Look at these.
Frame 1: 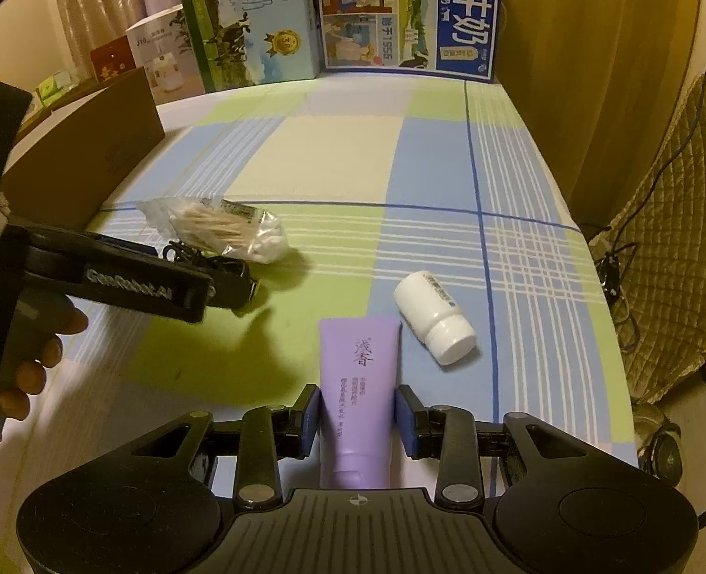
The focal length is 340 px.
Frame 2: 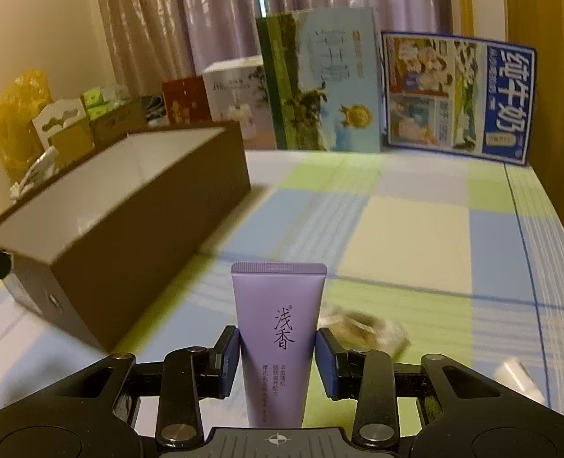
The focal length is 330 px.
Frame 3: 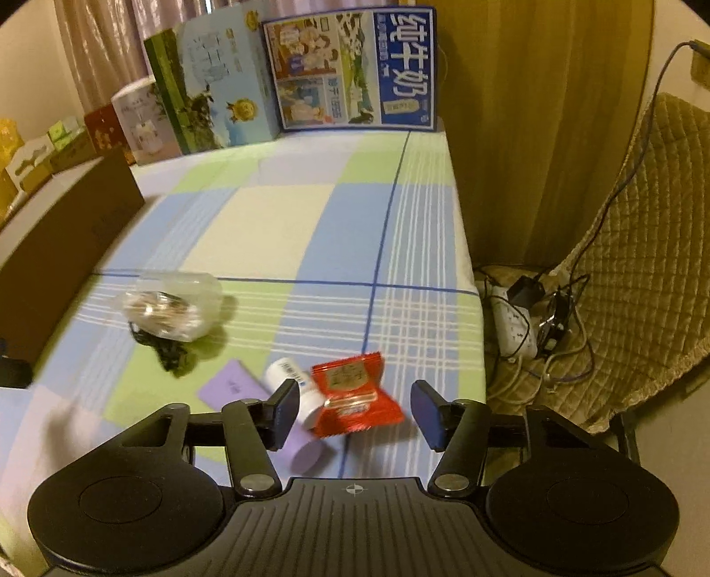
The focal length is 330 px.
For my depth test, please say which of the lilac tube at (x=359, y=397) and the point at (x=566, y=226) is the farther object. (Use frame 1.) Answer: The point at (x=566, y=226) is more distant.
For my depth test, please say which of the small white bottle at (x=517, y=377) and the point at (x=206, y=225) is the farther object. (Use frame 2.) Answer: The point at (x=206, y=225) is the more distant one.
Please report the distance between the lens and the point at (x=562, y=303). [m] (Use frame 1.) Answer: I'd estimate 0.197 m.
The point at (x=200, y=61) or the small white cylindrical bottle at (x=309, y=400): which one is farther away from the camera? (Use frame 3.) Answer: The more distant is the point at (x=200, y=61).
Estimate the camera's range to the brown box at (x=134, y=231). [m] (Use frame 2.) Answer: I'd say 0.308 m.
